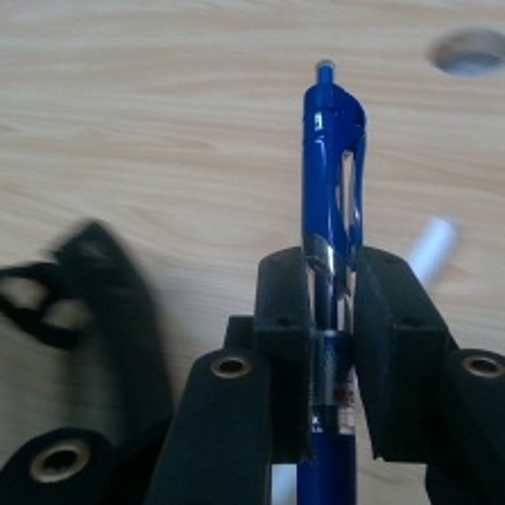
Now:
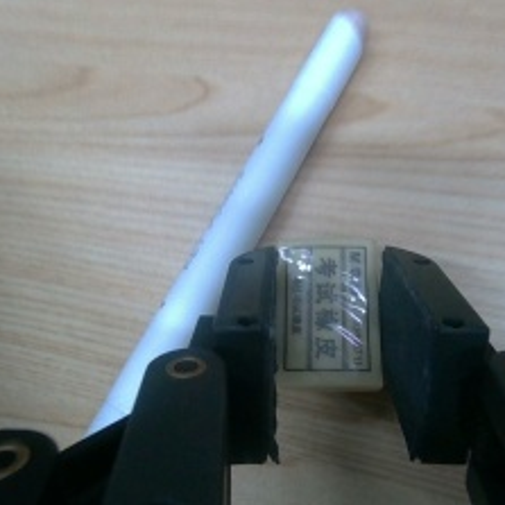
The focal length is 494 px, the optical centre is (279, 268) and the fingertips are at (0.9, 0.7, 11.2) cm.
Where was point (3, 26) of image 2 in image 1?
[226, 202]
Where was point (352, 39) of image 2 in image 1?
[449, 233]
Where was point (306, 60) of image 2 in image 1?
[417, 241]
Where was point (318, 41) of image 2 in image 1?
[424, 230]
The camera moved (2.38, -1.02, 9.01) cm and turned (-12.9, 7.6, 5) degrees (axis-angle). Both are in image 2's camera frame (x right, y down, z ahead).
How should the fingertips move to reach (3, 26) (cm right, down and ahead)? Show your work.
In image 1: (226, 202)
Lens distortion: small
Without the rotation = (226, 202) rotated by (12.9, -7.6, -5) degrees = (142, 88)
Shift in x = 142 − 3 = 139 px
Pixels from centre = 142 − 279 = -137 px
Depth = (focal length × move right − pixels from centre × move ahead) / shift = (494 × 2.38 − (-137) × 9.01) / 139 = (1175.72 − (-1234.37)) / 139 = 2410.09 / 139 = 17.3 cm
Right of the camera ≈ -9.8 cm
Down from the camera ≈ -8.6 cm
From the fingertips = (right, down, depth) − fingertips = (-9.8, -8.6, 17.3) − (0.9, 0.7, 11.2) = (-10.7, -9.3, 6.1) cm
Between the fingers? no
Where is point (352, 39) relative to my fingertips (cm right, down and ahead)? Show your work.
In image 1: (449, 233)
Lens distortion: small
Without the rotation = (449, 233) rotated by (12.9, -7.6, -5) degrees = (376, 109)
Shift in y = 109 − 39 = 70 px
Pixels from centre = 109 − 268 = -159 px
Depth = (focal length × move down − pixels from centre × move ahead) / shift = (494 × (-1.02) − (-159) × 9.01) / 70 = (-503.88 − (-1432.59)) / 70 = 928.71 / 70 = 13.3 cm
Right of the camera = (x − centre x) × depth / focal length = (352 − 279) × 13.3 / 494 = 2.0 cm
Down from the camera = (y − centre y) × depth / focal length = (39 − 268) × 13.3 / 494 = -6.2 cm
From the fingertips = (right, down, depth) − fingertips = (2.0, -6.2, 13.3) − (0.9, 0.7, 11.2) = (1.1, -6.9, 2.1) cm
Between the fingers? no
